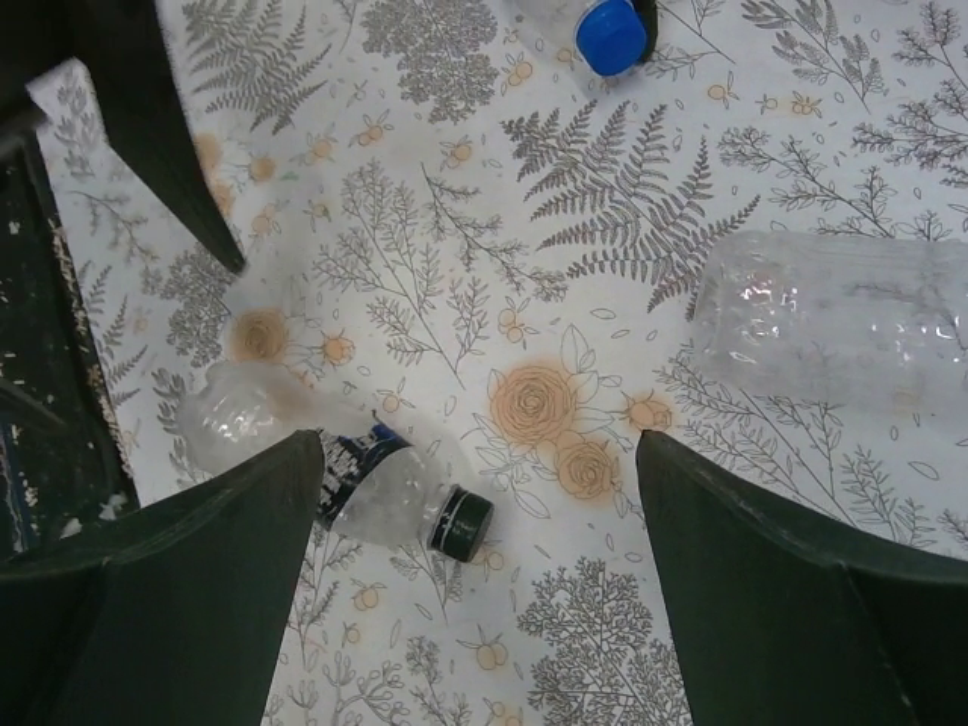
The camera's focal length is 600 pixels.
Operator: Would moving right or moving left take the gripper away from the blue-capped bottle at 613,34?
Robot: left
Operator: With the dark label as the goal, is the required motion of the blue-capped bottle to the left or to the right in the image?
Robot: left
Operator: In relation to the small black round plastic cap at 465,518, is the blue-capped bottle right or left in the image?
Robot: right
Operator: In image coordinates, must the dark label move up or down to reach the blue-capped bottle?
Robot: up
